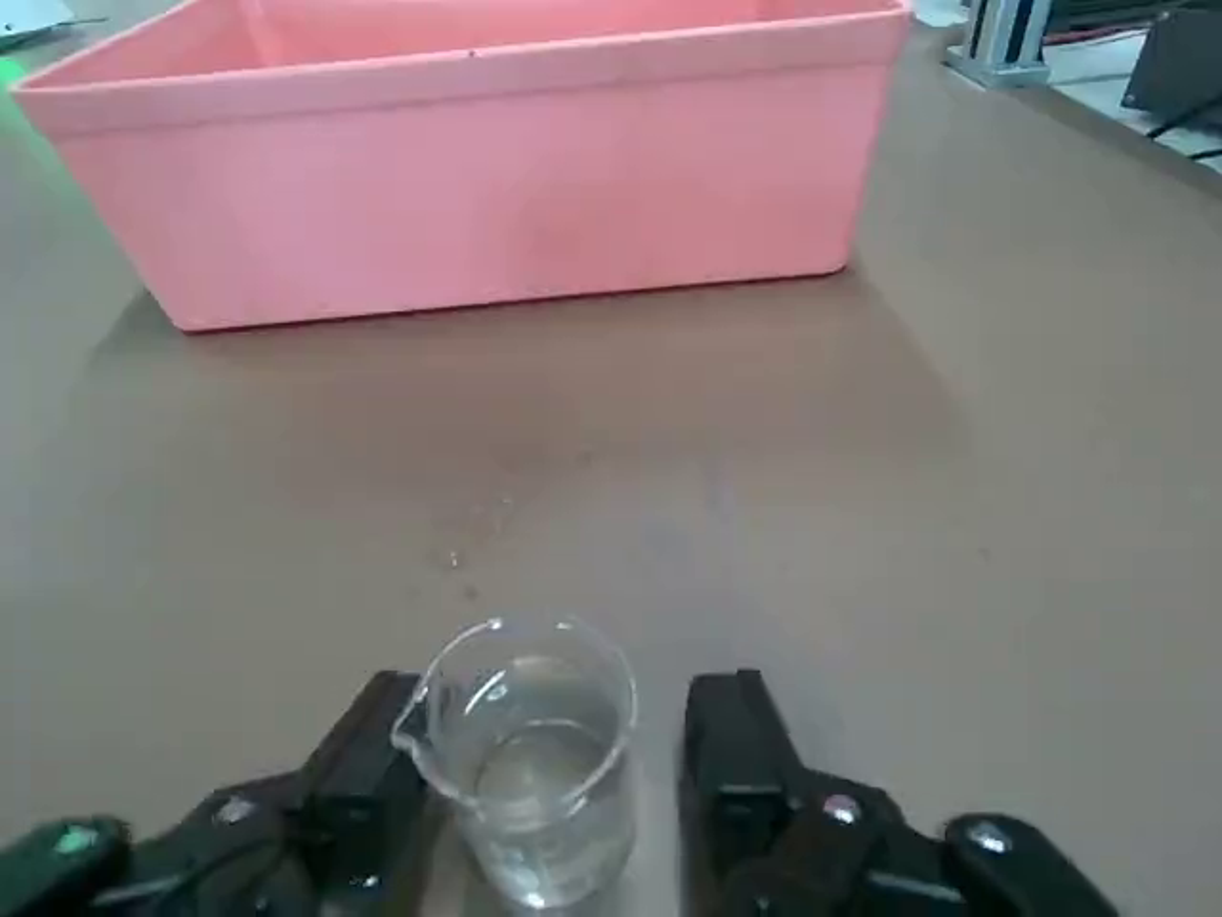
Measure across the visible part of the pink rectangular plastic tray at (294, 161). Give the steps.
Physical size ≈ 29.9 cm
Opposite edges: (67, 165), (867, 165)
Size in pixels = 867 − 67 = 800 px
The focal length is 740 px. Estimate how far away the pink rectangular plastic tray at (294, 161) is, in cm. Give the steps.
Depth = focal length × physical size / size in pixels = 740 × 29.9 / 800 = 27.7 cm
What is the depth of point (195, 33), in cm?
37.5
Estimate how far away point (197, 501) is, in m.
0.241
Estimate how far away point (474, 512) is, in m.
0.229
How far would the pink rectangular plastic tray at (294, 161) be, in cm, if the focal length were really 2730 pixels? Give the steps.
Depth = focal length × physical size / size in pixels = 2730 × 29.9 / 800 = 102.0 cm
